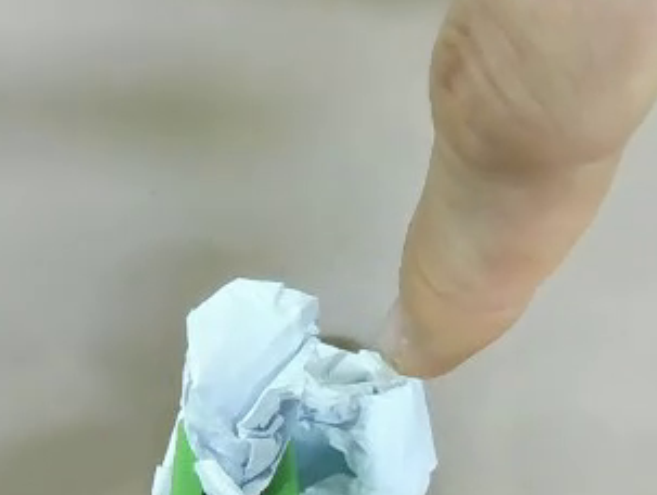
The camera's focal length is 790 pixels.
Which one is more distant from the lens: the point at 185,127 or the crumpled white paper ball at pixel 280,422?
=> The point at 185,127.
